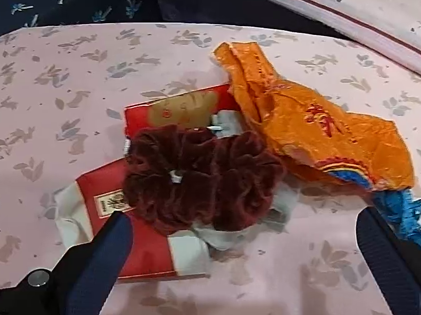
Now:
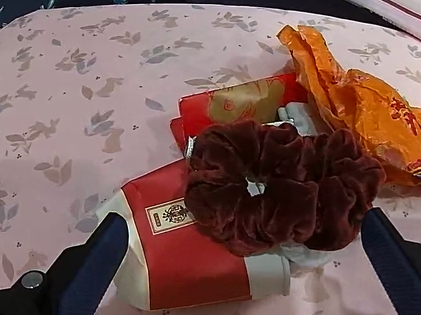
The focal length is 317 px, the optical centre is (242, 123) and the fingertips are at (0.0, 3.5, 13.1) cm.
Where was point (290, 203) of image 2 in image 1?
[191, 189]
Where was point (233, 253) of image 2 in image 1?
[159, 233]
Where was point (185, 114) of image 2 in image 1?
[129, 121]
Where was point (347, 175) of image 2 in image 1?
[244, 169]
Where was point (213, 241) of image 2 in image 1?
[144, 223]
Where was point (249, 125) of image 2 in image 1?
[170, 128]
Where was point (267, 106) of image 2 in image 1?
[201, 114]
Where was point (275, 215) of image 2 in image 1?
[180, 199]
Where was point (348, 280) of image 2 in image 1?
[272, 268]
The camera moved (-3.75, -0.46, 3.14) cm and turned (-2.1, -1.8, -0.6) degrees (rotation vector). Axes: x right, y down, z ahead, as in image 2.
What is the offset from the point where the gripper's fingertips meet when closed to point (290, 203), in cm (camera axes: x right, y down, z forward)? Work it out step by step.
Match in image 1: (191, 189)
Lens distortion: small
Corrected for the turn = (191, 189) rotated by (2.1, 1.8, 0.6) degrees = (201, 176)
Shift in x = 201 - 290 = -89 px
Pixels from centre = 201 - 242 = -41 px
Depth = (focal length * move right - pixels from centre * move ahead) / shift = (317 * (-3.75) - (-41) * 3.14) / (-89) = (-1188.75 - (-128.74)) / (-89) = -1060.01 / (-89) = 11.9 cm
Right of the camera = (x - centre x) * depth / focal length = (290 - 242) * 11.9 / 317 = 1.8 cm
Down from the camera = (y - centre y) * depth / focal length = (203 - 123) * 11.9 / 317 = 3.0 cm
From the fingertips = (right, down, depth) - fingertips = (1.8, 3.0, 11.9) - (0.0, 3.5, 13.1) = (1.8, -0.5, -1.2) cm
Between the fingers? yes
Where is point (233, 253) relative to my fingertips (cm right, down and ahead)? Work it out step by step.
Match in image 1: (159, 233)
Lens distortion: too large to triangulate
Depth ≈ 13.8 cm
Right of the camera ≈ -0.4 cm
Down from the camera ≈ 6.1 cm
From the fingertips = (right, down, depth) - fingertips = (-0.4, 6.1, 13.8) - (0.0, 3.5, 13.1) = (-0.4, 2.6, 0.7) cm
Between the fingers? no
